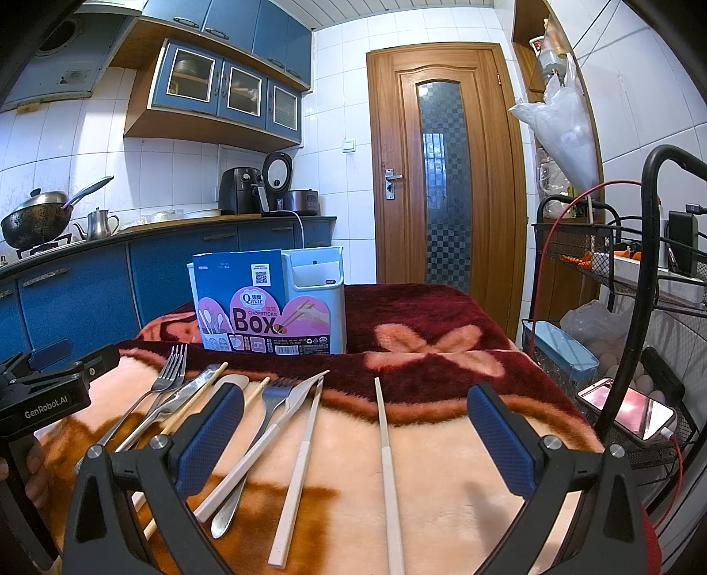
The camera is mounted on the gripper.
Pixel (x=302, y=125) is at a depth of 151.7 centimetres.
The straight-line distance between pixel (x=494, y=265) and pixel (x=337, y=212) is 98.9 centimetres.
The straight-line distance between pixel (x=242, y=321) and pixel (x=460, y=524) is 27.5 centimetres.
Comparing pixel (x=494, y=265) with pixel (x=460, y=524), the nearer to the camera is pixel (x=460, y=524).
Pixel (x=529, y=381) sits 20.7 centimetres from the camera.
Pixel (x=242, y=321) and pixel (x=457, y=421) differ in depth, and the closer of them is pixel (x=457, y=421).
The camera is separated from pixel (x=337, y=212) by 162.3 centimetres.
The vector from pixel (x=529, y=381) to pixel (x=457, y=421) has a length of 9.5 centimetres.
